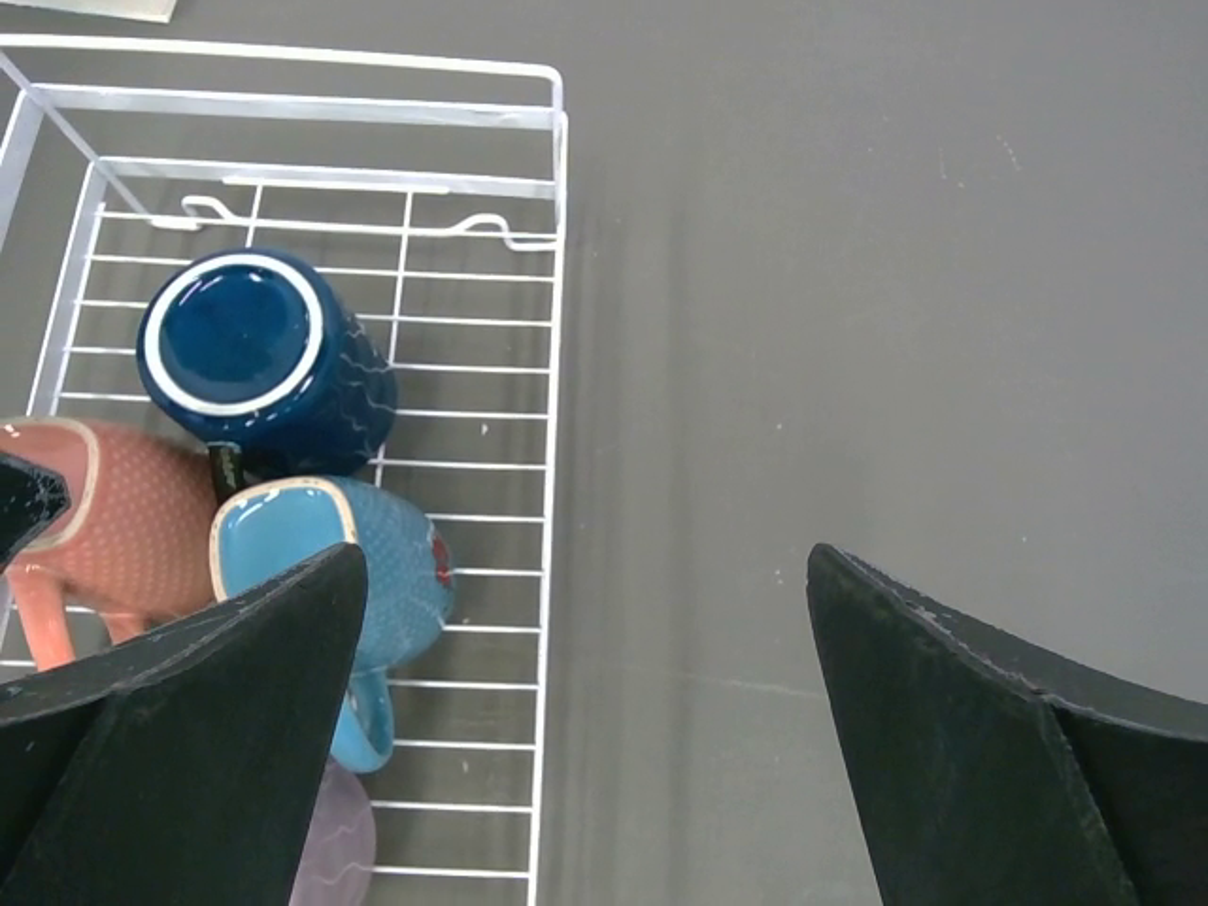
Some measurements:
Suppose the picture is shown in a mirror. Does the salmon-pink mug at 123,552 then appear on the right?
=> yes
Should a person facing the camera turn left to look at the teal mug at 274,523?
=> no
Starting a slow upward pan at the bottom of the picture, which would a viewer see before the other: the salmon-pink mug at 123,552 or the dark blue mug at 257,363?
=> the salmon-pink mug
